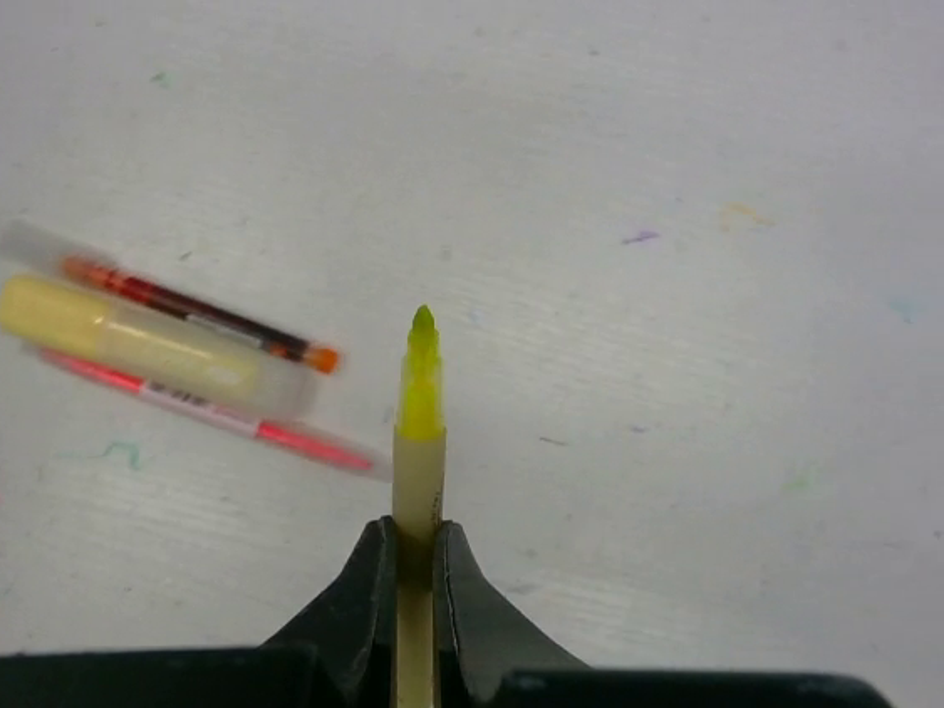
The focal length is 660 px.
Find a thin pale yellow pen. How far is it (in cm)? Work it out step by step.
Pixel: (420, 420)
Edge pixels: (393, 515), (441, 515)
Size in pixels = 441 − 393 = 48 px
Physical size ≈ 1.0 cm
Depth = focal length × physical size / size in pixels = 660 × 1.0 / 48 = 13.8 cm
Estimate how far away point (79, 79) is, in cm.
25.8
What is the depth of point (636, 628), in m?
0.251
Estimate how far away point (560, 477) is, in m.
0.251
